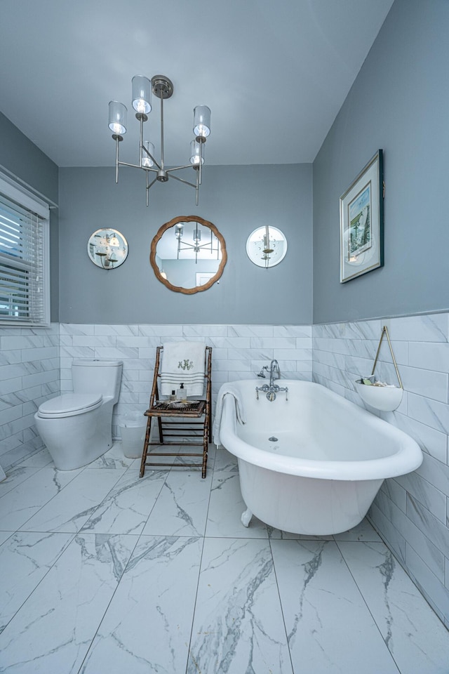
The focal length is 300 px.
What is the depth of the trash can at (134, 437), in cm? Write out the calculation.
Opposite edges: (134, 411), (130, 459)
Actual size: about 38.3 cm
Size in pixels = sqrt((134 - 130)^2 + (459 - 411)^2) = 48 px
Depth = focal length * actual size / size in pixels = 300 * 38.3 / 48 = 239.4 cm
